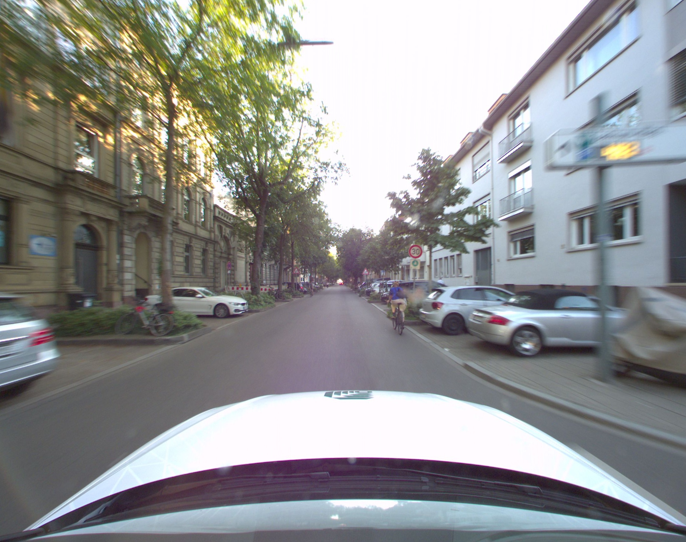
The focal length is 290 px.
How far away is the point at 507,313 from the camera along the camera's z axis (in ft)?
20.3

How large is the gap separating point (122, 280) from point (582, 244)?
803 inches

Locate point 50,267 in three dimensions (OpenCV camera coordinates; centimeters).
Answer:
(-1091, -11, 1101)

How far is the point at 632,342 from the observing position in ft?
13.7

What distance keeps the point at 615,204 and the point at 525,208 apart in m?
4.02

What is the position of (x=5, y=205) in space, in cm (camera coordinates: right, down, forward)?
(-1151, -221, 1015)

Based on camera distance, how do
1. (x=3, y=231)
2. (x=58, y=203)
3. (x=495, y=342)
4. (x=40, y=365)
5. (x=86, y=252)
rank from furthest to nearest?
(x=86, y=252), (x=58, y=203), (x=3, y=231), (x=495, y=342), (x=40, y=365)

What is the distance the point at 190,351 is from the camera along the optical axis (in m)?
6.81

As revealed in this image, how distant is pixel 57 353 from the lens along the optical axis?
165 inches

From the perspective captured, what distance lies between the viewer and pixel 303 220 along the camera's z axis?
24.9 meters

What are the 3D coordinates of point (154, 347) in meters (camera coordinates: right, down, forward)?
(-4.70, 1.90, 7.30)

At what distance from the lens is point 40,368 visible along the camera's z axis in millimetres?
3931

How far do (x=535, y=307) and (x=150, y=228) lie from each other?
718 inches

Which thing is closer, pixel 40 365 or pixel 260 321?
pixel 40 365

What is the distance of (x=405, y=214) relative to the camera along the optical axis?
37.3 feet

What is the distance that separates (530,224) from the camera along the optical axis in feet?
45.9

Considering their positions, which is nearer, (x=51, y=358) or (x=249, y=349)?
(x=51, y=358)

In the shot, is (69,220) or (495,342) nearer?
(495,342)

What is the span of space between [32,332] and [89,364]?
2365 mm

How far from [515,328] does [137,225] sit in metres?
16.6

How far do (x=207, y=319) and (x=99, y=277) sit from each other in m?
5.55

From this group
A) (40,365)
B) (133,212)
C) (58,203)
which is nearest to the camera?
(40,365)

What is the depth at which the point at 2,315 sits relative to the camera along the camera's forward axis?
367 centimetres
